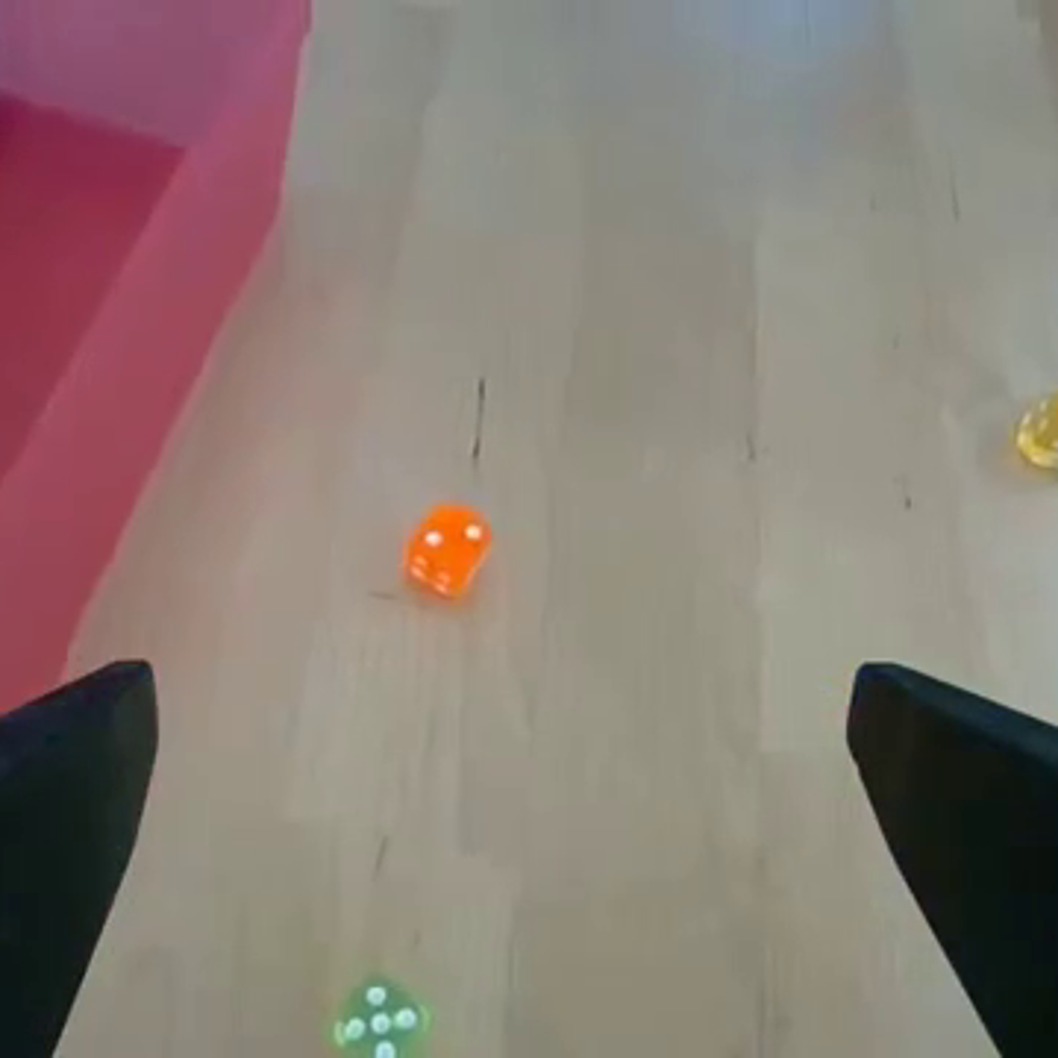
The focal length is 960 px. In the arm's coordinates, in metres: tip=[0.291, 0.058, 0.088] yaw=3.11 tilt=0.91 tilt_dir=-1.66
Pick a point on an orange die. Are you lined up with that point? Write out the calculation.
Orange die: at (445, 553)
Spot straight below the gripper: (428, 869)
Offset right in the picture ≈ 0.003 m
Offset up in the picture ≈ 0.064 m
Picture right, in the arm's axes = (cos(yaw), sin(yaw)) = (cos(3.11), sin(3.11)) = (-1.000, 0.032)
Picture up, in the arm's axes = (-sin(yaw), cos(yaw)) = (-0.032, -1.000)
Move = offset right * picture right + offset up * picture up = 0.003 * (-1.000, 0.032) + 0.064 * (-0.032, -1.000) = (-0.005, -0.064) m
Goal = tip + move = (0.291, 0.058) + (-0.005, -0.064) = (0.286, -0.006) m
Distance to move = sqrt((-0.005)^2 + (-0.064)^2) = 0.064 m
Lined up (within 0.02 m)? 0.064 >= 0.02, so no
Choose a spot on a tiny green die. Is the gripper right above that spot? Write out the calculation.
Tiny green die: at (386, 1015)
Spot straight below the gripper: (428, 869)
Offset right in the picture ≈ -0.007 m
Offset up in the picture ≈ -0.025 m
Picture right, in the arm's axes = (cos(yaw), sin(yaw)) = (cos(3.11), sin(3.11)) = (-1.000, 0.032)
Picture up, in the arm's axes = (-sin(yaw), cos(yaw)) = (-0.032, -1.000)
Move = offset right * picture right + offset up * picture up = -0.007 * (-1.000, 0.032) + (-0.025) * (-0.032, -1.000) = (0.008, 0.025) m
Goal = tip + move = (0.291, 0.058) + (0.008, 0.025) = (0.299, 0.083) m
Distance to move = sqrt(0.008^2 + 0.025^2) = 0.026 m
Lined up (within 0.02 m)? 0.026 >= 0.02, so no
